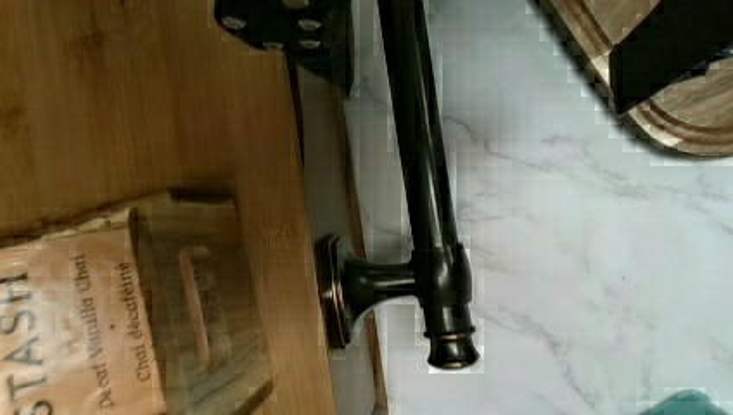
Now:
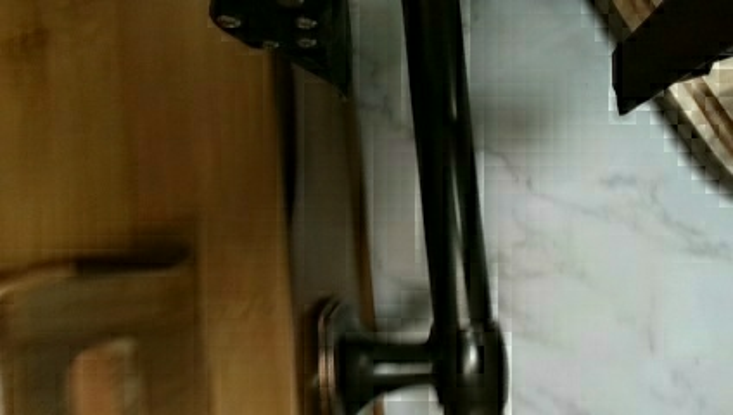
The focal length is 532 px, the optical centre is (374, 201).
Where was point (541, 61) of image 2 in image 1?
[492, 44]
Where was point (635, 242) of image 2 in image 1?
[571, 187]
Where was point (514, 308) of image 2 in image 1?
[477, 245]
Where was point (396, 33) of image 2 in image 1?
[372, 24]
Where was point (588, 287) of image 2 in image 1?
[536, 226]
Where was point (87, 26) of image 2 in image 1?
[139, 27]
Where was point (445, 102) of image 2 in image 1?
[415, 78]
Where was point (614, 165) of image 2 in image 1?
[553, 126]
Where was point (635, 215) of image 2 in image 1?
[570, 165]
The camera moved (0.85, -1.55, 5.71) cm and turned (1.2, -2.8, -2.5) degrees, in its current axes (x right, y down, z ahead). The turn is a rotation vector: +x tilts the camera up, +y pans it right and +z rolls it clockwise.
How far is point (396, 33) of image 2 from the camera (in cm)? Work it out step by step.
In image 1: (372, 24)
Lens distortion: small
Corrected for the turn = (372, 24) rotated by (-1.2, 2.8, 2.5) degrees = (405, 37)
Parallax in x = 405 - 396 = 9 px, too small to triangulate
Depth by eye ≈ 28.2 cm
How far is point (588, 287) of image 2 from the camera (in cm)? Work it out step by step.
In image 1: (536, 226)
Lens distortion: small
Corrected for the turn = (536, 226) rotated by (-1.2, 2.8, 2.5) degrees = (564, 245)
Parallax in y = 245 - 287 = -42 px
Pixels from centre = 245 - 201 = 44 px
Depth = (focal length × move down - pixels from centre × move ahead) / parallax = (532 × (-1.55) - 44 × 5.71) / (-42) = (-824.6 - 251.24) / (-42) = -1075.84 / (-42) = 25.6 cm
